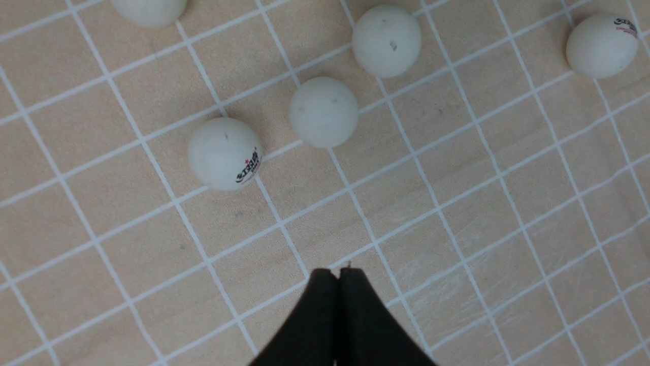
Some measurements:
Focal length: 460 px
How wide must the gripper open to fit around the table tennis ball at 224,149, in m? Digits only.
=> 0.038
